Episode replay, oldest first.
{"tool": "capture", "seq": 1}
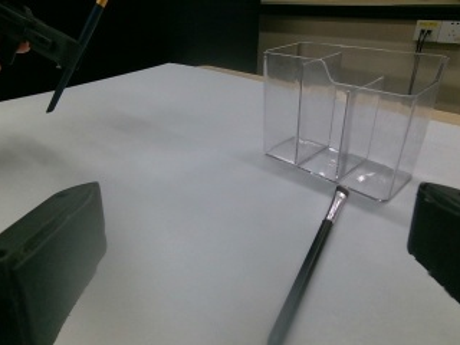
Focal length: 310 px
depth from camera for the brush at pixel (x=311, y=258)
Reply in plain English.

Somewhere near 8 in.

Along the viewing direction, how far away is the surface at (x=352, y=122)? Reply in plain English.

Its depth is about 9 in.

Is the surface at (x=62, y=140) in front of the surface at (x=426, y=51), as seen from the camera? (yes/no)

Yes

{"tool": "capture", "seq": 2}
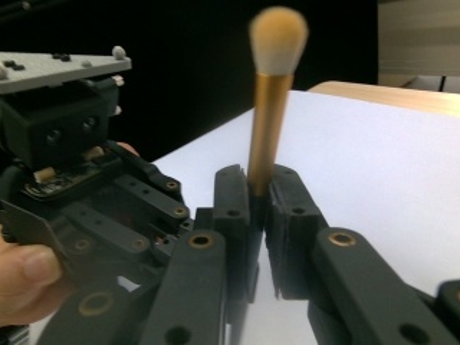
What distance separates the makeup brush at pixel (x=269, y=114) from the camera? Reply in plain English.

Roughly 3 in from the viewpoint.

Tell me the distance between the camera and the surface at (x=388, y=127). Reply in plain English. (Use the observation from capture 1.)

Estimated at 8 in.

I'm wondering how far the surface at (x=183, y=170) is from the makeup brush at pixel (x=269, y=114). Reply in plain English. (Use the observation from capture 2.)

roughly 15 in

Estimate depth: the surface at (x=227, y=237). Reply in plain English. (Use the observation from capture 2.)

It's roughly 3 in from the lens.

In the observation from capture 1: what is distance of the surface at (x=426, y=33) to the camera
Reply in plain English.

48 in or so.

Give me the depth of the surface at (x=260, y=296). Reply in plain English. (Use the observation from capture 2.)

Roughly 10 in.

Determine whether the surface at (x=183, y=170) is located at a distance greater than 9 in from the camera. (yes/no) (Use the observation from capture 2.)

Yes

